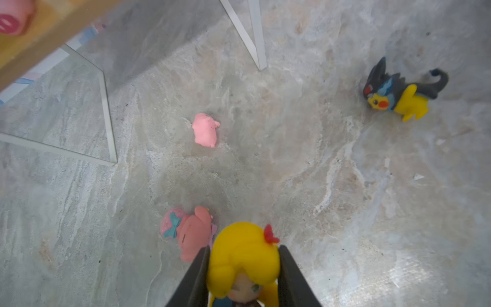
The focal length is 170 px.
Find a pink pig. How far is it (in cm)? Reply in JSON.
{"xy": [205, 126], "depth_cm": 23.0}
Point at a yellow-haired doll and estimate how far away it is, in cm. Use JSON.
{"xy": [244, 256], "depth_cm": 7.4}
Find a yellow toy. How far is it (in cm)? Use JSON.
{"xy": [387, 93], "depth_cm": 17.3}
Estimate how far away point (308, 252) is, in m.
0.191
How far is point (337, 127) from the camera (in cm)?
21.3
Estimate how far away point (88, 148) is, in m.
0.316
